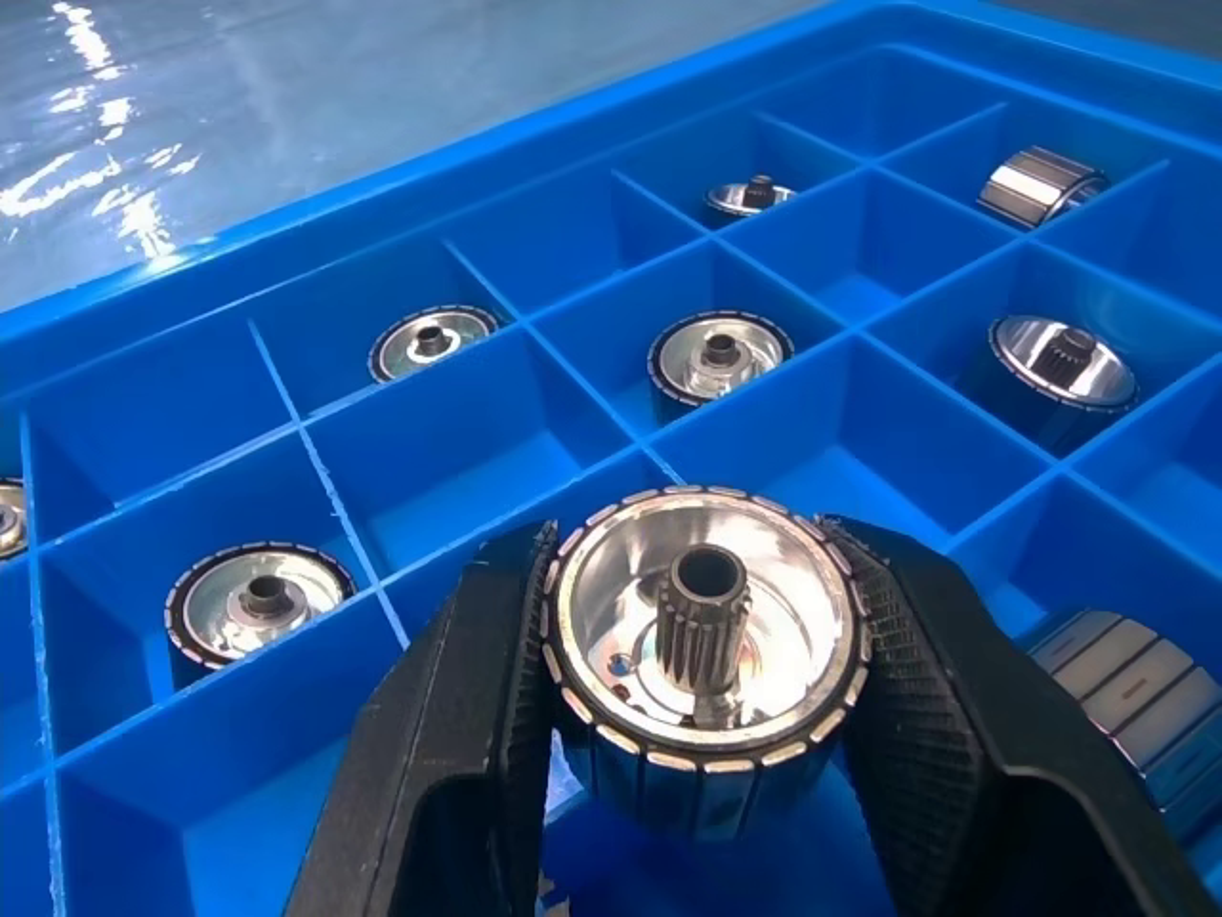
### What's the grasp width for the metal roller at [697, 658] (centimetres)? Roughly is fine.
3 cm

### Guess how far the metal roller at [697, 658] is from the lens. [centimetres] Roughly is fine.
7 cm

